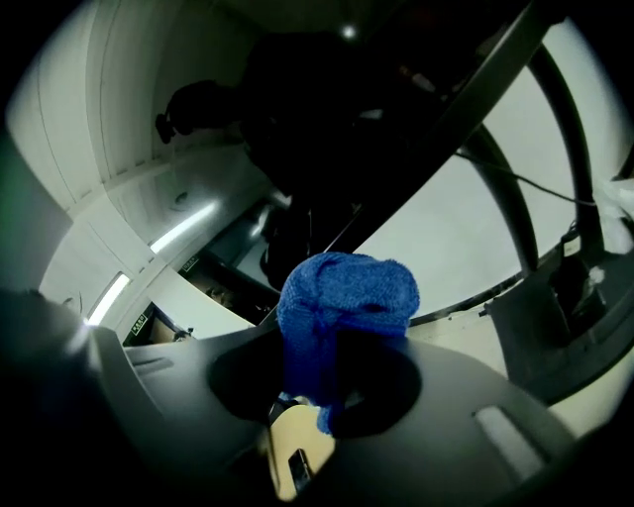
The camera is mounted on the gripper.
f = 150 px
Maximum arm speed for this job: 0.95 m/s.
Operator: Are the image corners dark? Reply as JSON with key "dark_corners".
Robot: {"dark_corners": true}
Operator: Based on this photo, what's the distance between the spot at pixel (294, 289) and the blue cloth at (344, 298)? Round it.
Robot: 3 centimetres or so.
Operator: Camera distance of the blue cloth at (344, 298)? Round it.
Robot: Maybe 8 centimetres.
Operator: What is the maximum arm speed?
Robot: 0.95 m/s
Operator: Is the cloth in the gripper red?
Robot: No, the cloth in the gripper is blue.
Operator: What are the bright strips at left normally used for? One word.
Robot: Lighting
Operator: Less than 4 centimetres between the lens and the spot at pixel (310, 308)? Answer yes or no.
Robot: no
